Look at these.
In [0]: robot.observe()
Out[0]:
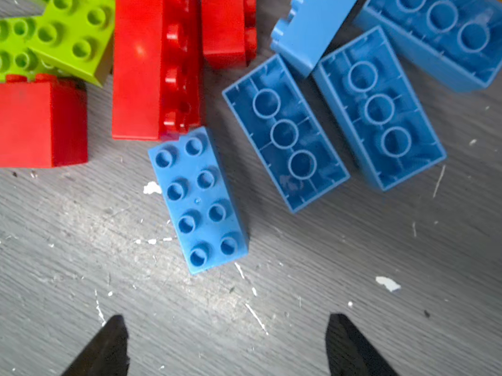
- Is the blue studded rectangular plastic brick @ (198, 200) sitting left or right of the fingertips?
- Left
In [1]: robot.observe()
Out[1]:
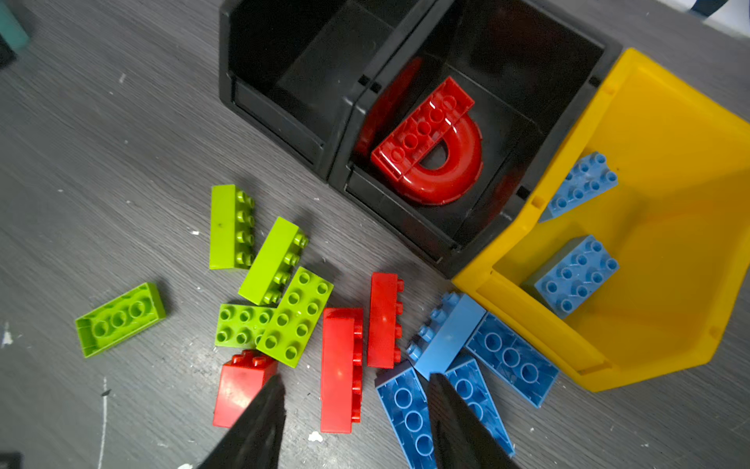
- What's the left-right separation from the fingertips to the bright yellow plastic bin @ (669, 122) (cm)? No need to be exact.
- Right by 22 centimetres
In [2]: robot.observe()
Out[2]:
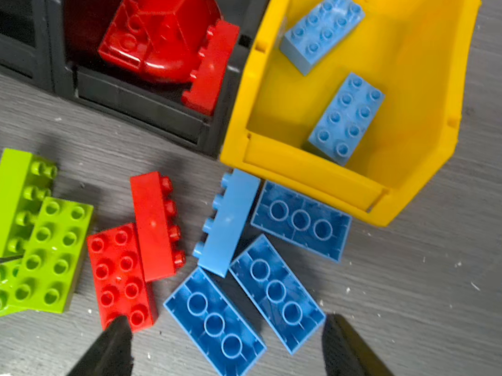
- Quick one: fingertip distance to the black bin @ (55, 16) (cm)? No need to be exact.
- About 18 centimetres
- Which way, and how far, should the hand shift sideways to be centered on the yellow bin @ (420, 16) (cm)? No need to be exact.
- Right by 15 centimetres
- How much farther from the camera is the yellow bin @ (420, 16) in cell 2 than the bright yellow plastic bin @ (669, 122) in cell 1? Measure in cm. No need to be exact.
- 6 centimetres
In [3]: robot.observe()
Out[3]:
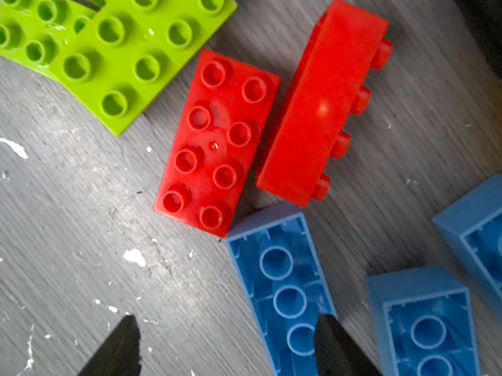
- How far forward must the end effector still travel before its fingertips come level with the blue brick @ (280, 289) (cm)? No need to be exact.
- About 2 centimetres
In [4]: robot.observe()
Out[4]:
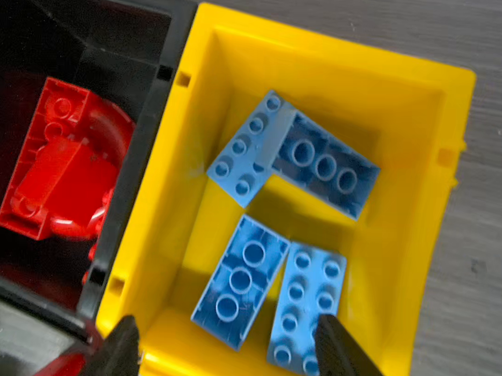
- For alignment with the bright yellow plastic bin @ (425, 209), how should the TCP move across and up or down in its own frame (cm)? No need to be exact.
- Right by 8 centimetres, then up by 2 centimetres
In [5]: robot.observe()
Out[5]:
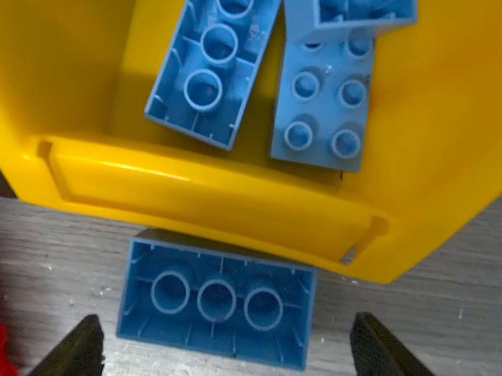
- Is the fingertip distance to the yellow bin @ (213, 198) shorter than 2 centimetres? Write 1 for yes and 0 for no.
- 0
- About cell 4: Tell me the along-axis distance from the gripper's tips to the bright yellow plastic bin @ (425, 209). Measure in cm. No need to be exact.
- About 3 centimetres
